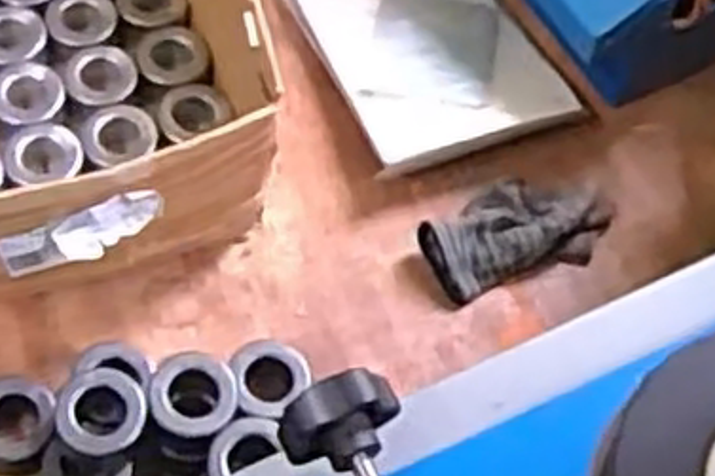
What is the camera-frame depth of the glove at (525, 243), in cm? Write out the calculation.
Edges: (425, 262), (606, 200)
True size across the line of sight ≈ 15.3 cm
Size in pixels = √((606 − 425)² + (262 − 200)²) = 191 px
Focal length ≈ 1220 px
Distance from the camera = focal length × true size ÷ size in pixels = 1220 × 15.3 ÷ 191 = 97.7 cm
